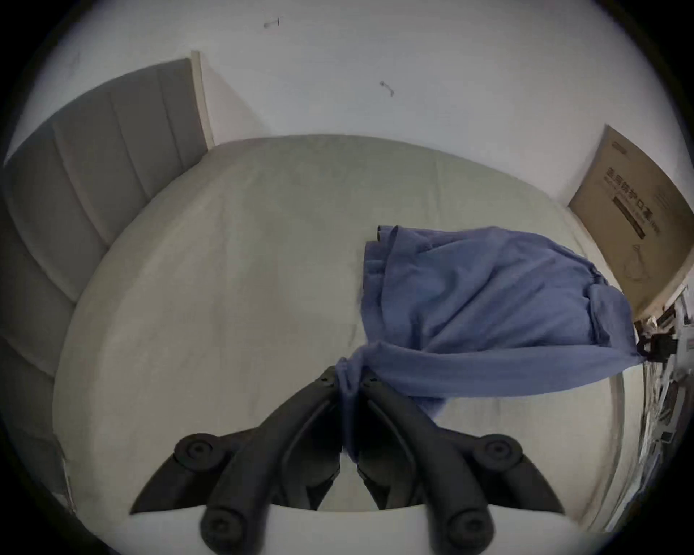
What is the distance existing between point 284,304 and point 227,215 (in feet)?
0.638

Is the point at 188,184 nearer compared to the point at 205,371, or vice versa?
the point at 205,371

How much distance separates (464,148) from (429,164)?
24.9cm

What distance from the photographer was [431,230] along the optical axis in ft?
0.866

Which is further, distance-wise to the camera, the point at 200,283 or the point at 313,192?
the point at 313,192

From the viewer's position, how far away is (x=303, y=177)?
0.343m

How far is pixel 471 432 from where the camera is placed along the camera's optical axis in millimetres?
124

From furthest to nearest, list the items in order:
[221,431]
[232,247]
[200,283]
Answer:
[232,247] → [200,283] → [221,431]

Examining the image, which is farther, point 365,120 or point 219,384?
point 365,120

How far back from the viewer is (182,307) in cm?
17.9

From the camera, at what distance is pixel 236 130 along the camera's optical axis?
527 millimetres

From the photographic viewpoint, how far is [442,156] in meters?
0.497

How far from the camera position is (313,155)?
16.35 inches

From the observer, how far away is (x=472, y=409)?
0.452ft

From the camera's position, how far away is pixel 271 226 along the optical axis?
25.7cm

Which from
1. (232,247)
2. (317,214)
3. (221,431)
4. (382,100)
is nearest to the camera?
(221,431)

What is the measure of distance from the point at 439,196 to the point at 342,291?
0.892 feet

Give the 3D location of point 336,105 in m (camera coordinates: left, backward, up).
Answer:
(0.033, -0.471, 0.518)

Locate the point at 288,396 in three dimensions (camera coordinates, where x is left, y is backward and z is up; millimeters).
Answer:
(47, -143, -94)

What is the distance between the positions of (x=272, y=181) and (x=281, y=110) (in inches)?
15.28

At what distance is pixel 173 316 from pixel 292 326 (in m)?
0.143

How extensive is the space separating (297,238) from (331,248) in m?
0.046

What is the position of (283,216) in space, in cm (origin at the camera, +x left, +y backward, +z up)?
(9.0, -27.1, 8.7)
